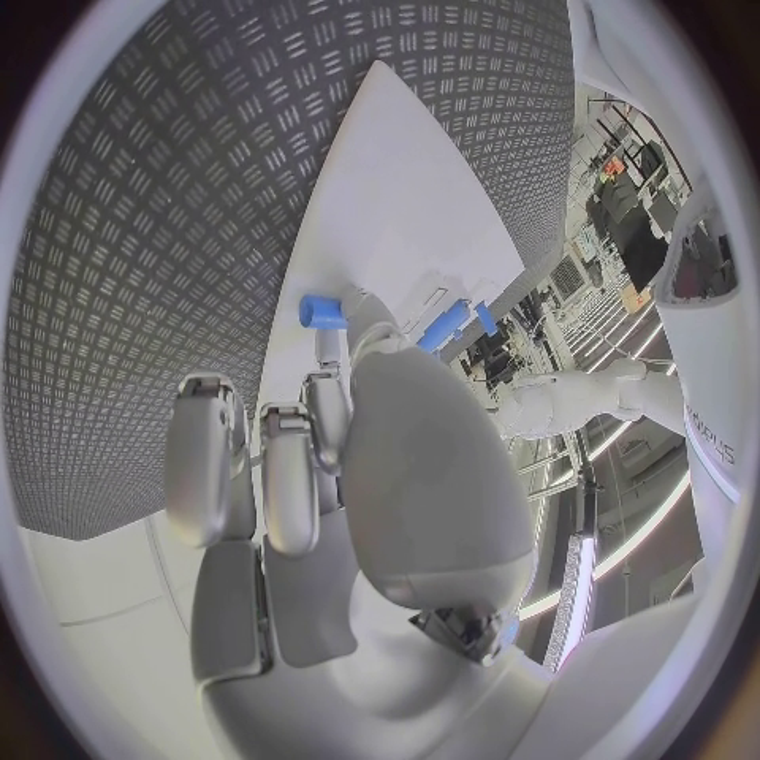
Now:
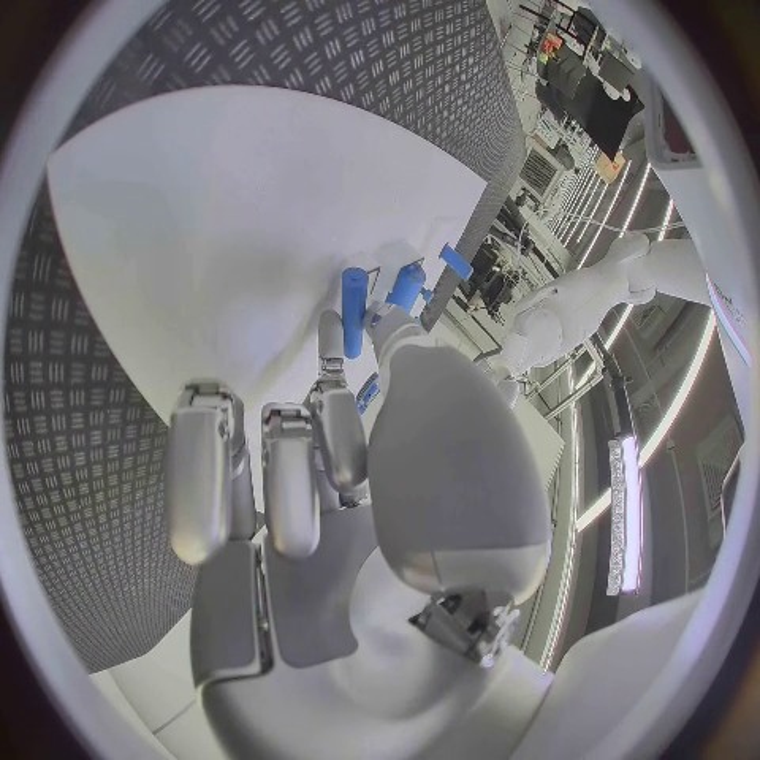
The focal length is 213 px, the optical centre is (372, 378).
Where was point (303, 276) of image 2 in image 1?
[410, 262]
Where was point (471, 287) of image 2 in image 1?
[476, 355]
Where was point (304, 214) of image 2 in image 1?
[433, 226]
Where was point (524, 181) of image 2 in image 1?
[552, 281]
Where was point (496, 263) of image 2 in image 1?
[506, 343]
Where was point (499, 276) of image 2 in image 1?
[506, 356]
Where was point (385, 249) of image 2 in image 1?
[451, 278]
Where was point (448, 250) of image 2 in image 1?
[482, 307]
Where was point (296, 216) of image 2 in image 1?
[430, 223]
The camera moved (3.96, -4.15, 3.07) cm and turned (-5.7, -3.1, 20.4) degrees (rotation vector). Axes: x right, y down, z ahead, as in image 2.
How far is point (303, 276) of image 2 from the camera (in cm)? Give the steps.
In image 1: (410, 262)
Lens distortion: too large to triangulate
Depth by eye ~ 9.5 cm
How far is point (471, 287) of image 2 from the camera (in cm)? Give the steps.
In image 1: (476, 355)
Lens distortion: too large to triangulate
Depth by eye ~ 153.7 cm
